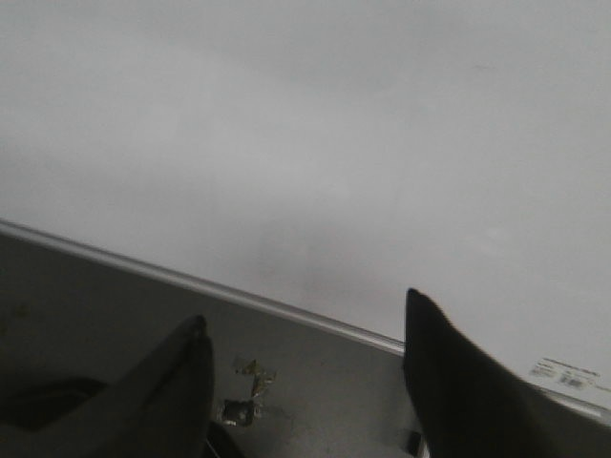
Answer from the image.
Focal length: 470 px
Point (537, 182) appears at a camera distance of 0.287 metres.
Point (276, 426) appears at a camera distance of 1.022 metres.
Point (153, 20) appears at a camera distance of 0.281 metres.
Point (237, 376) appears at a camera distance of 1.050 metres.
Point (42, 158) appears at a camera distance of 0.371 metres.
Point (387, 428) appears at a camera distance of 1.030 metres.
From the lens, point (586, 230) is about 0.298 metres away.
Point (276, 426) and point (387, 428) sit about 0.241 metres from each other.
